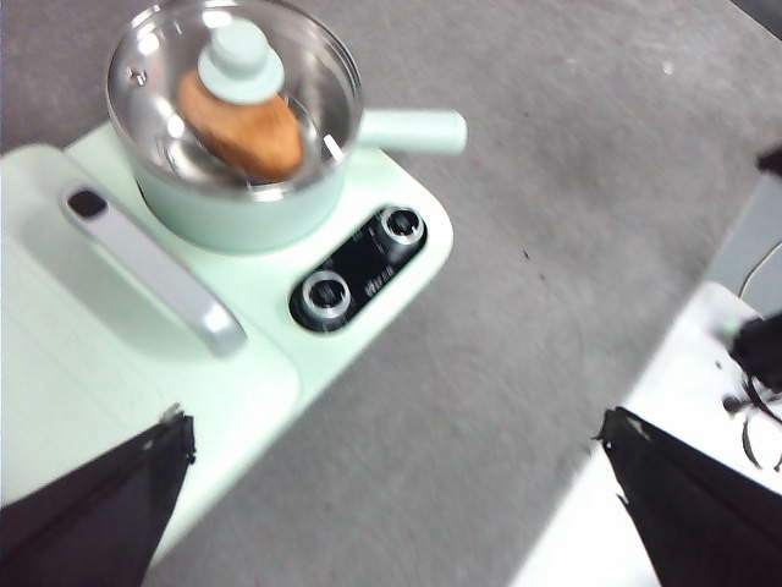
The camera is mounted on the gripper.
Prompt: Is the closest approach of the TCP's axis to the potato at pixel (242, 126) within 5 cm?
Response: Nope

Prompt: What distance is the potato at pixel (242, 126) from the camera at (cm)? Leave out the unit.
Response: 34.4

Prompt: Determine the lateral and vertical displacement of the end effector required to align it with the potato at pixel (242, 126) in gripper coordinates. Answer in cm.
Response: left 9.8, then up 4.8

